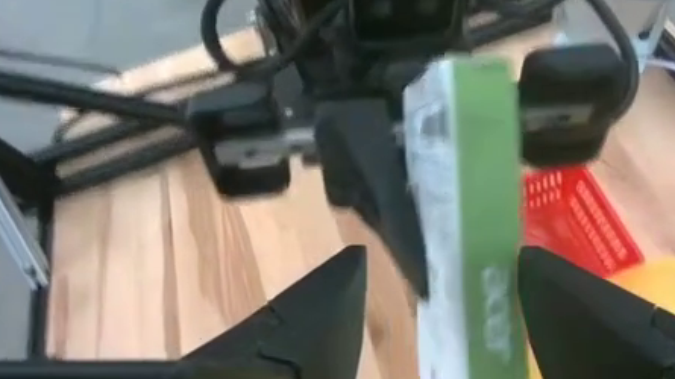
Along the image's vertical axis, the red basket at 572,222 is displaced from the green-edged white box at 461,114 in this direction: down.
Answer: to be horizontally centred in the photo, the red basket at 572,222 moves left.
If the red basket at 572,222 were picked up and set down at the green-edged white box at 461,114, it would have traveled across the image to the left.
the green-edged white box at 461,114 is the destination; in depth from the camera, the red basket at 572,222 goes closer
